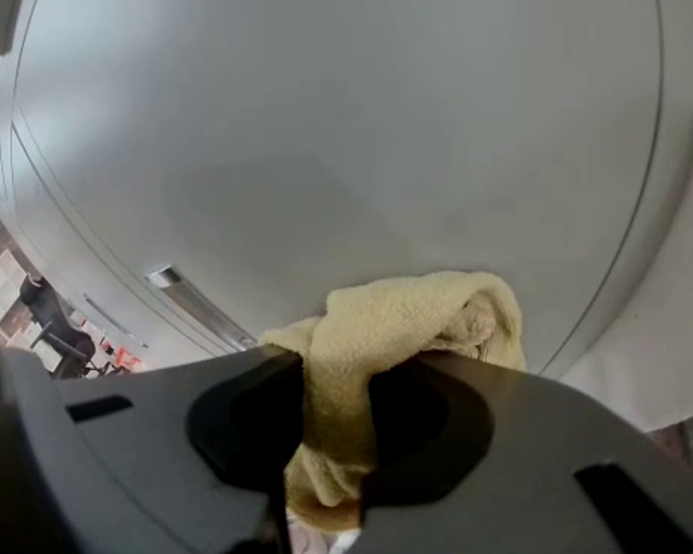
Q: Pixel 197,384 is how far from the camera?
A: That's 5.6cm.
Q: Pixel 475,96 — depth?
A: It's 3.5cm away.
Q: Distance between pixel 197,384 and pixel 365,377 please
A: Close to 5.6cm.
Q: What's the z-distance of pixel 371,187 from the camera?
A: Maybe 5.5cm.
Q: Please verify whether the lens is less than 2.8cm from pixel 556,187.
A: No.
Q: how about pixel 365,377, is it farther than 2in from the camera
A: Yes.
